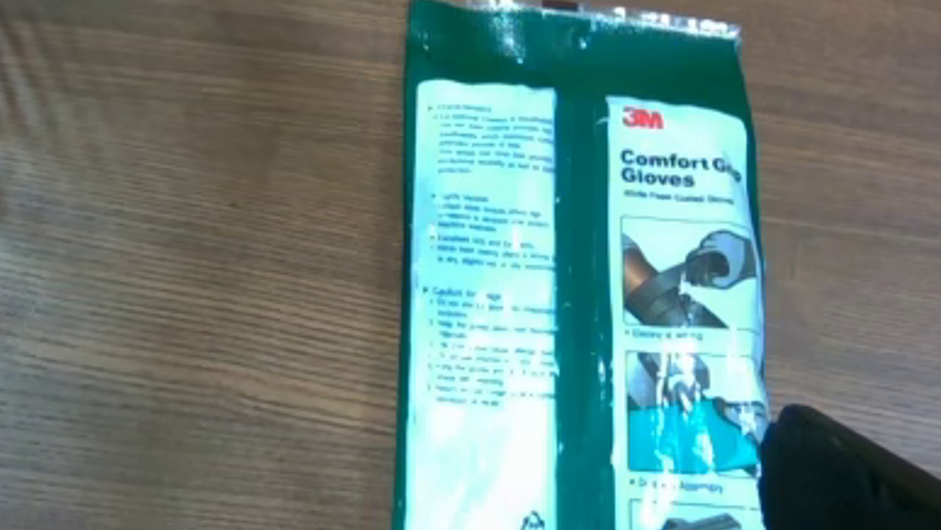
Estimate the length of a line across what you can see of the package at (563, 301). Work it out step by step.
Physical size ≈ 12.4 cm
Edges: (404, 301), (762, 301)
Apparent size = 762 - 404 = 358 px
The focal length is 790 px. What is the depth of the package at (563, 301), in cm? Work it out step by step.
Depth = focal length * physical size / apparent size = 790 * 12.4 / 358 = 27.4 cm
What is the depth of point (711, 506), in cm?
24.8
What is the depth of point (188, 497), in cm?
25.0
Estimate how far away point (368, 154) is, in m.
0.294
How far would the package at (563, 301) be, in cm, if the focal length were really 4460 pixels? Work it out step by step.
Depth = focal length * physical size / apparent size = 4460 * 12.4 / 358 = 154.5 cm
